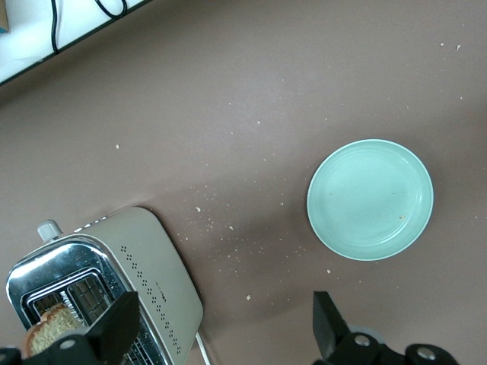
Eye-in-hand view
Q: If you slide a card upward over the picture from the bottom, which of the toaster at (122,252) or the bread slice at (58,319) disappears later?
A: The toaster.
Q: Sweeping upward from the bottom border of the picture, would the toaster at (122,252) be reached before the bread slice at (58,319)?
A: No.
